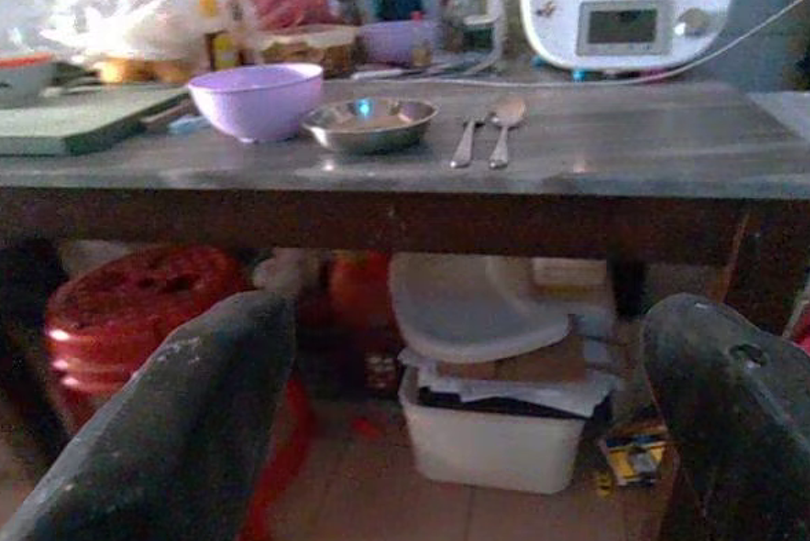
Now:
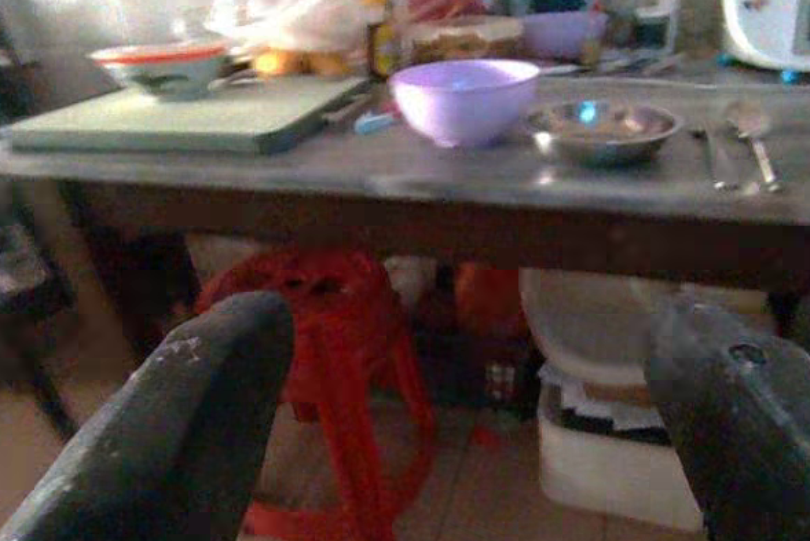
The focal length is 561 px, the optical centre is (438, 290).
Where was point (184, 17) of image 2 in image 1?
[23, 26]
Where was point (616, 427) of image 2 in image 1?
[463, 400]
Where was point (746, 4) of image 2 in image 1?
[539, 12]
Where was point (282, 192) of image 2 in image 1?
[86, 188]
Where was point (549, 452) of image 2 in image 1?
[414, 430]
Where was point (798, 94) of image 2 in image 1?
[580, 89]
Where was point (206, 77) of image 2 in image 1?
[35, 85]
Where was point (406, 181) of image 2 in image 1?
[196, 173]
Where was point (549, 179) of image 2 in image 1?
[323, 166]
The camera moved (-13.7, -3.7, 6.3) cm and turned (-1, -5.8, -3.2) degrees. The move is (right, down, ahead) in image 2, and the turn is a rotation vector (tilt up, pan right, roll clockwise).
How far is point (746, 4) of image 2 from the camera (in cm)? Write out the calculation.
Match in image 1: (539, 12)
Lens distortion: small
With the camera's turn undone = (539, 12) rotated by (1, 5.8, 3.2) degrees = (616, 0)
Parallax in x = 616 − 746 = -130 px
Pixels from centre = 616 − 438 = 178 px
Depth = (focal length × move right − pixels from centre × move ahead) / parallax = (561 × (-13.7) − 178 × 6.3) / (-130) = (-7685.7 − 1121.4) / (-130) = -8807.1 / (-130) = 67.7 cm
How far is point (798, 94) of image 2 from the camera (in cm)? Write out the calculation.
Match in image 1: (580, 89)
Lens distortion: small
With the camera's turn undone = (580, 89) rotated by (1, 5.8, 3.2) degrees = (655, 81)
Parallax in x = 655 − 798 = -143 px
Pixels from centre = 655 − 438 = 217 px
Depth = (focal length × move right − pixels from centre × move ahead) / parallax = (561 × (-13.7) − 217 × 6.3) / (-143) = (-7685.7 − 1367.1) / (-143) = -9052.8 / (-143) = 63.3 cm
